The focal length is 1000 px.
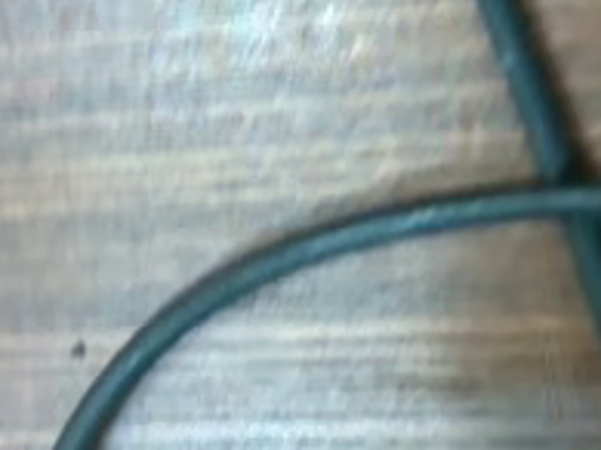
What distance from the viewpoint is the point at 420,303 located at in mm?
114

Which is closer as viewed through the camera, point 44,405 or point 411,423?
point 411,423

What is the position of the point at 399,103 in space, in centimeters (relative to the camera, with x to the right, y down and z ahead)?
(1.1, -1.3, 10.9)

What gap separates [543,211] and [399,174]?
0.67 inches

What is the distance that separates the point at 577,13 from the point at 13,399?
88 mm

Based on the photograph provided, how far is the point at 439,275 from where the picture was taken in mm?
112

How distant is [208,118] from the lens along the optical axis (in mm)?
118

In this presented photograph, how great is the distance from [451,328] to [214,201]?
3.1 cm

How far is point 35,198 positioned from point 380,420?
0.162ft

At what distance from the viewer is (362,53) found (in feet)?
0.36

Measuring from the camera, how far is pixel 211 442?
0.13 m

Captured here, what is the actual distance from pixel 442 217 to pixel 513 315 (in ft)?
0.04

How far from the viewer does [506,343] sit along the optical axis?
11.1 centimetres

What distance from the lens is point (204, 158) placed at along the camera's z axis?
12.0 centimetres

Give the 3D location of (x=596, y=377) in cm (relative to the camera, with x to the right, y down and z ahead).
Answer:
(3.3, 1.7, 10.8)

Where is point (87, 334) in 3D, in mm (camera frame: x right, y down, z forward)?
(-25, 13, 133)

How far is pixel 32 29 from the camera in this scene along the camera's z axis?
124 millimetres

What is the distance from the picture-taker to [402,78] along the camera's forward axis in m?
0.11
